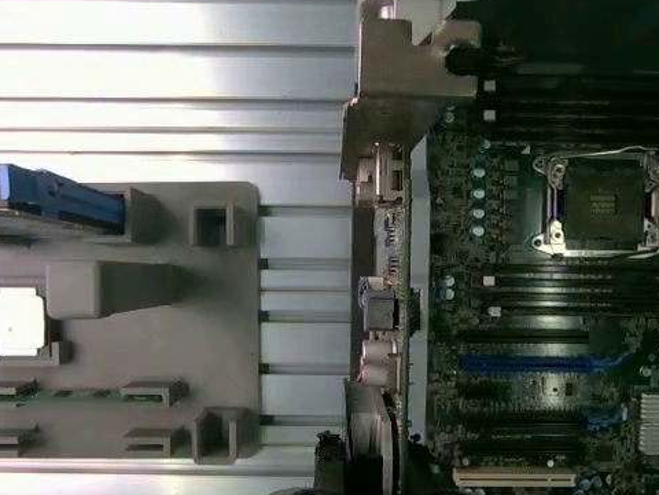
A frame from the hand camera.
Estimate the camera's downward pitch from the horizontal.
86 deg
